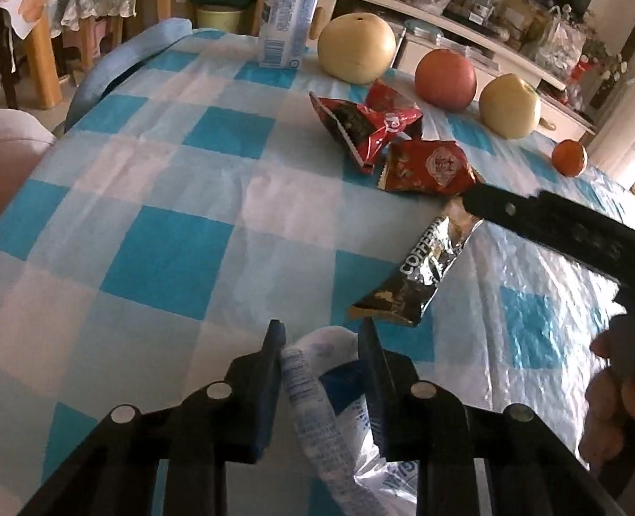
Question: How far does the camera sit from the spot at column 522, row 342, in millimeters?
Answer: 165 millimeters

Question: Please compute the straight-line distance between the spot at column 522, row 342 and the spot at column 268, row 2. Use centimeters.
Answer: 34.5 centimeters

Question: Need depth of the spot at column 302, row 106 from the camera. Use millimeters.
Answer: 252 millimeters

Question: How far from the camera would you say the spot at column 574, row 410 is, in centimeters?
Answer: 14.3 centimeters

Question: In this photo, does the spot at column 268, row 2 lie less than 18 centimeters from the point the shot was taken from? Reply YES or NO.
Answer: NO

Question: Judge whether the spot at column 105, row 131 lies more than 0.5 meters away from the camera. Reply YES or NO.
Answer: NO

